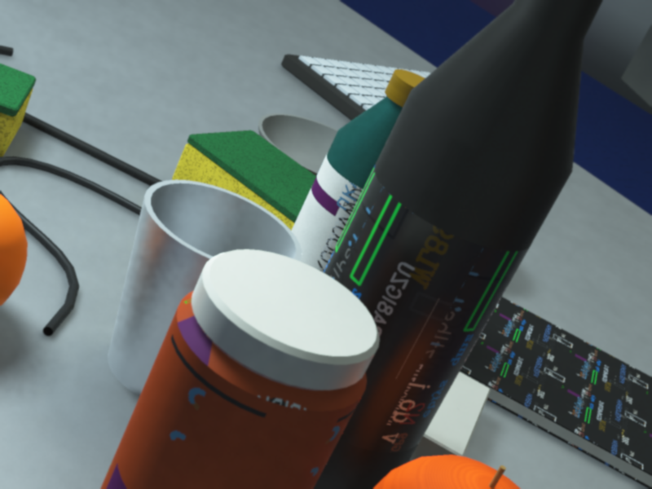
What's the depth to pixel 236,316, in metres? 0.38m.
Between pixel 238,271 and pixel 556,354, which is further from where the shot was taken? Pixel 556,354.
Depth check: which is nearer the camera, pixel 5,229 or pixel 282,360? Pixel 282,360.
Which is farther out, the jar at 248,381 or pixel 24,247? Pixel 24,247.
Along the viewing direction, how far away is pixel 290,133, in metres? 0.89m.
